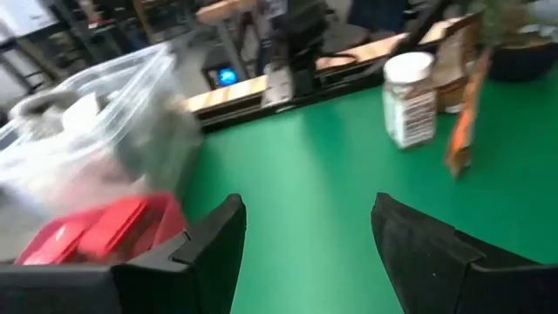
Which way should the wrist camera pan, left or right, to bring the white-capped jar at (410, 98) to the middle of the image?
right
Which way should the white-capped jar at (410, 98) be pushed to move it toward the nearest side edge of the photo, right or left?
right
